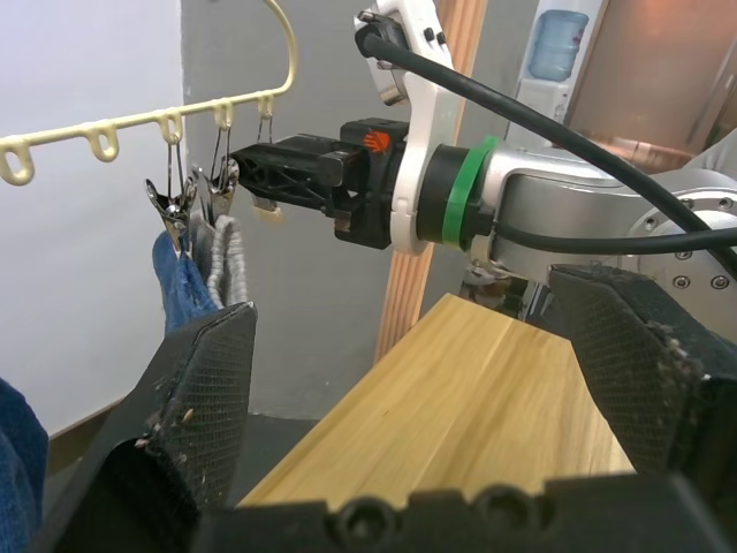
foreground pick, the spot at (557, 505) vs the spot at (500, 242) ... The spot at (557, 505).
foreground pick, the spot at (715, 424) vs the spot at (419, 462) ... The spot at (715, 424).
foreground pick, the spot at (557, 353) vs the spot at (400, 81) ... The spot at (400, 81).
the spot at (419, 462) ↔ the spot at (443, 354) distance ... 0.141 meters.
